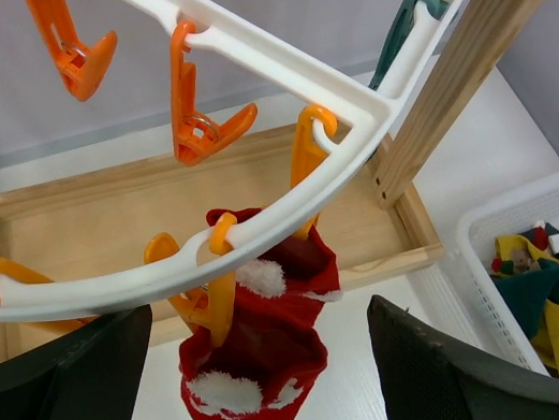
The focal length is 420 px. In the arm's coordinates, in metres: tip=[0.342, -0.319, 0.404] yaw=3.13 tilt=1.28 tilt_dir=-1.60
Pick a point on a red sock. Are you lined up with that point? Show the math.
Red sock: pixel (262, 349)
Where the gripper would land if lowered straight down: (254, 307)
Offset right in the picture: about 0.003 m
Offset up in the picture: about -0.009 m
Picture right, in the arm's axes = (cos(yaw), sin(yaw)) = (cos(3.13), sin(3.13)) = (-1.000, 0.012)
Picture up, in the arm's axes = (-sin(yaw), cos(yaw)) = (-0.012, -1.000)
Move = offset right * picture right + offset up * picture up = 0.003 * (-1.000, 0.012) + (-0.009) * (-0.012, -1.000) = (-0.003, 0.009) m
Target = tip + move = (0.342, -0.319) + (-0.003, 0.009) = (0.339, -0.310) m
Length of the move = sqrt((-0.003)^2 + 0.009^2) = 0.009 m
Lined up (within 0.02 m)? 0.009 < 0.02, so yes
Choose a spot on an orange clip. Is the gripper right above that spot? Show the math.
Orange clip: pixel (217, 302)
Where the gripper would land if lowered straight down: (254, 307)
Offset right in the picture: about -0.013 m
Offset up in the picture: about -0.001 m
Picture right, in the arm's axes = (cos(yaw), sin(yaw)) = (cos(3.13), sin(3.13)) = (-1.000, 0.012)
Picture up, in the arm's axes = (-sin(yaw), cos(yaw)) = (-0.012, -1.000)
Move = offset right * picture right + offset up * picture up = -0.013 * (-1.000, 0.012) + (-0.001) * (-0.012, -1.000) = (0.013, 0.001) m
Target = tip + move = (0.342, -0.319) + (0.013, 0.001) = (0.355, -0.318) m
Length of the move = sqrt(0.013^2 + 0.001^2) = 0.013 m
Lined up (within 0.02 m)? 0.013 < 0.02, so yes
